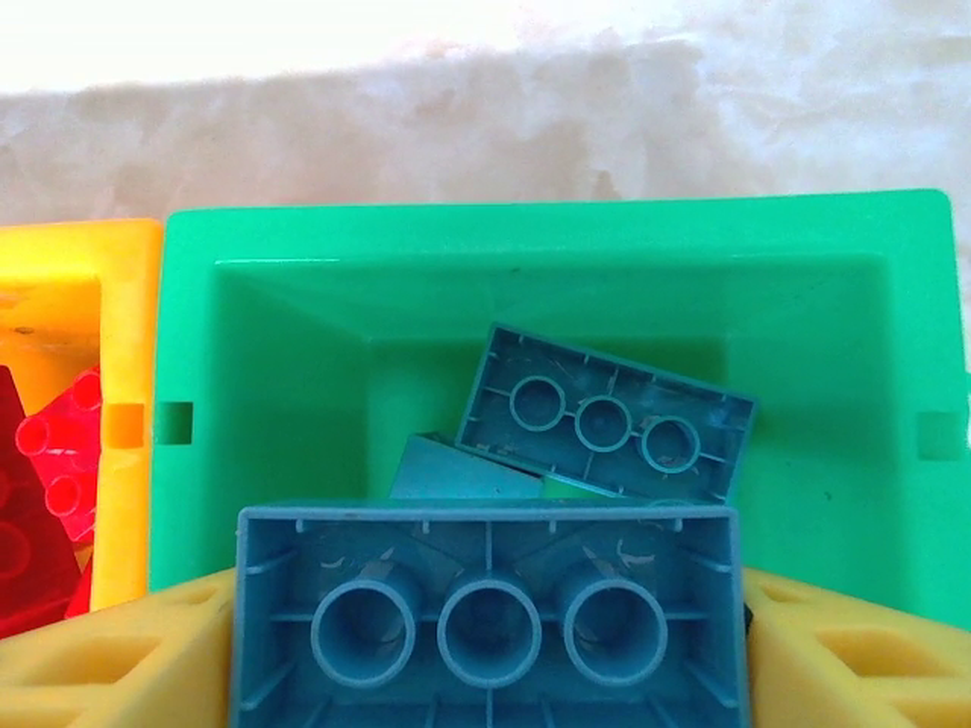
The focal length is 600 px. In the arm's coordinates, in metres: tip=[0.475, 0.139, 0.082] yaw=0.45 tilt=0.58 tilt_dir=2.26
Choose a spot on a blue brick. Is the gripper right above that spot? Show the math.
Blue brick: pixel (486, 608)
Spot straight below the gripper: (489, 595)
Error right in the picture ≈ 0.001 m
Error up in the picture ≈ 0.003 m
Picture right, in the arm's axes = (cos(yaw), sin(yaw)) = (cos(0.45), sin(0.45)) = (0.900, 0.435)
Picture up, in the arm's axes = (-sin(yaw), cos(yaw)) = (-0.435, 0.900)
Move = error right · picture right + error up · picture up = 0.001 · (0.900, 0.435) + 0.003 · (-0.435, 0.900) = (0.000, 0.003) m
New position = tip + move = (0.475, 0.139) + (0.000, 0.003) = (0.475, 0.142) m
Length of the move = √(0.000² + 0.003²) = 0.003 m
Lined up (within 0.02 m)? 0.003 < 0.02, so yes
